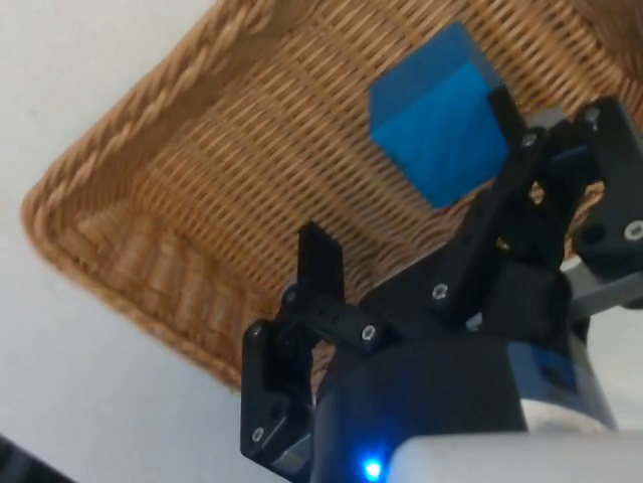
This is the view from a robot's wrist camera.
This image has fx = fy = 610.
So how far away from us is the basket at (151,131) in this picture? 28.5 cm.
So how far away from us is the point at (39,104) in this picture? 33.1 cm.
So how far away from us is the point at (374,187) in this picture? 33.5 cm.
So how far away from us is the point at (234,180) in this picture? 33.7 cm.
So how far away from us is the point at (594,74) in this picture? 29.1 cm.
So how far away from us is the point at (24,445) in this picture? 55.2 cm.
